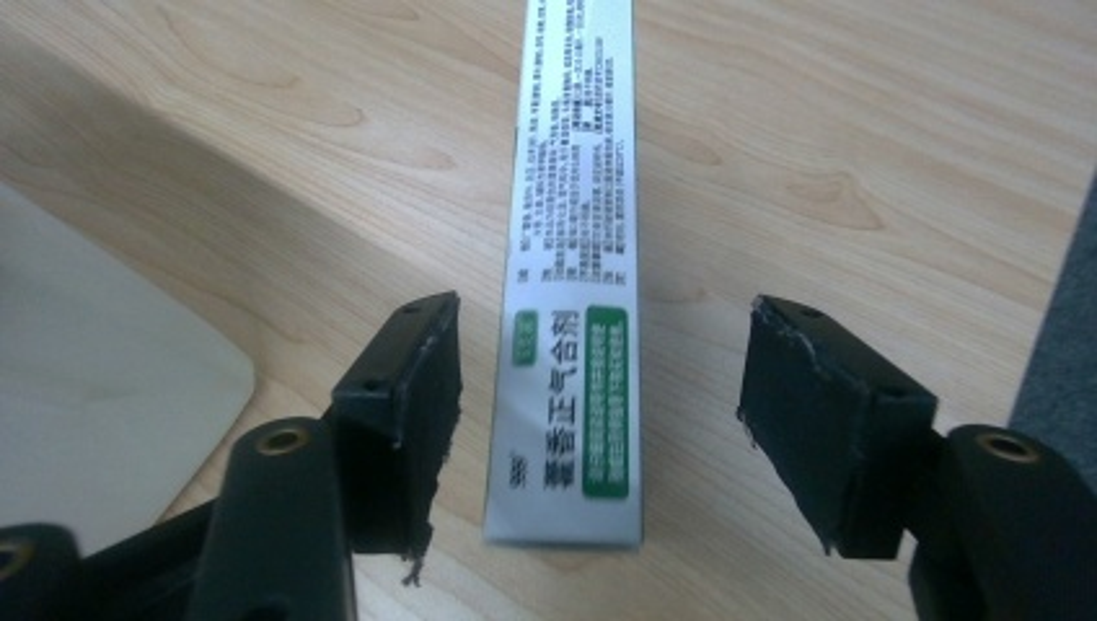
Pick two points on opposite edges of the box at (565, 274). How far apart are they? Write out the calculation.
Real size ≈ 2.7 cm
Opposite edges: (505, 274), (637, 274)
Apparent size = 637 - 505 = 132 px
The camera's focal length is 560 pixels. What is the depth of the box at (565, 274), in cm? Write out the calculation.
Distance from the camera = focal length * real size / apparent size = 560 * 2.7 / 132 = 11.5 cm
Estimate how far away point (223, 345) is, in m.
0.192
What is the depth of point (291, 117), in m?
0.252
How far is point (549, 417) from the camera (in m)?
0.103
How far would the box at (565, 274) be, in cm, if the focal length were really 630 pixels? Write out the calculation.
Distance from the camera = focal length * real size / apparent size = 630 * 2.7 / 132 = 12.9 cm
